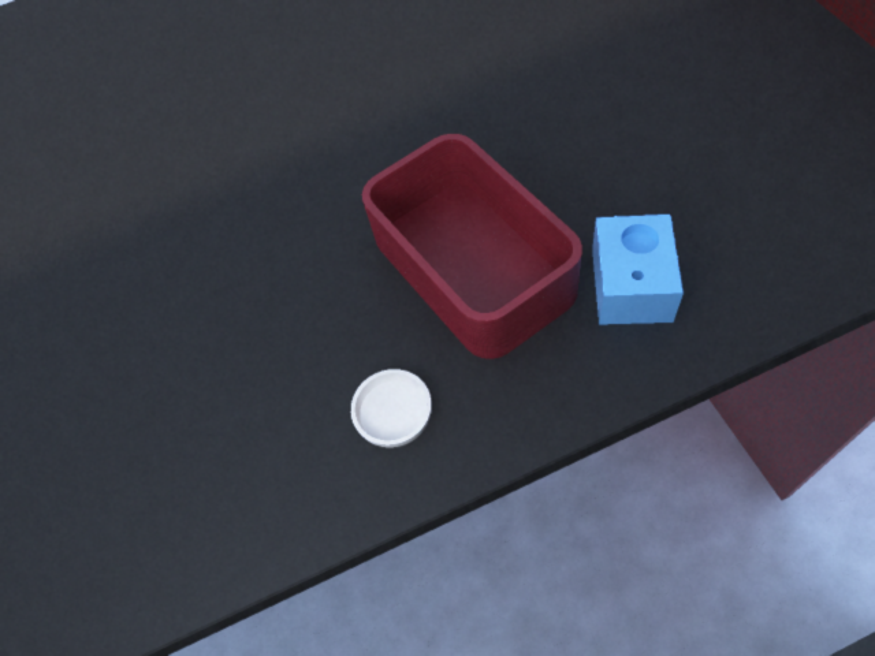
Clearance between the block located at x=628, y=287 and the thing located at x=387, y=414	17.4 centimeters
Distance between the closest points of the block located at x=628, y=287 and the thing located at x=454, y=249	1.7 centimeters
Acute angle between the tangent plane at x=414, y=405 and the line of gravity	90°
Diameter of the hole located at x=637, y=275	1.1 centimeters
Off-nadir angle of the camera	30°
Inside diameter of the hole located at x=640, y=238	3.4 centimeters
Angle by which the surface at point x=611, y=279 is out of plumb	90°
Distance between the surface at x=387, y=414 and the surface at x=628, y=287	24.5 centimeters
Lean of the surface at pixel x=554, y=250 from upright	0°
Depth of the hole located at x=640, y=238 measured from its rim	1.3 centimeters
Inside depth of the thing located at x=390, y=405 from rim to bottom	1.2 centimeters
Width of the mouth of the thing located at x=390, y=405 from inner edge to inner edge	6.6 centimeters
